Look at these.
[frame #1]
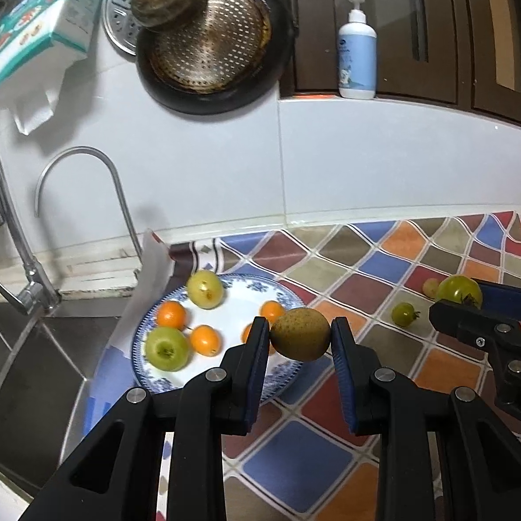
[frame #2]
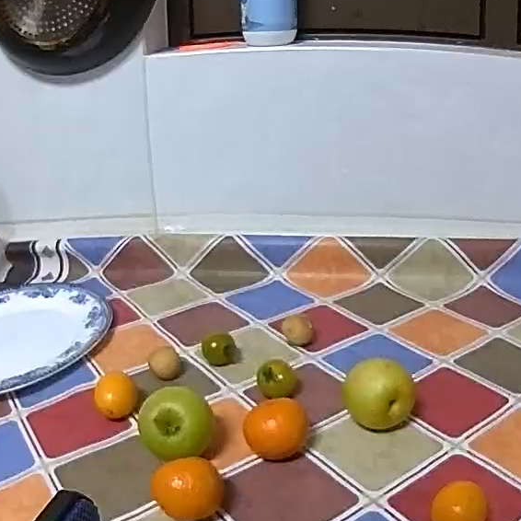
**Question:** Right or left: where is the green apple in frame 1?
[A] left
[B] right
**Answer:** A

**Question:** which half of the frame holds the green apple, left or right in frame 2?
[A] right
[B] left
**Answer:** A

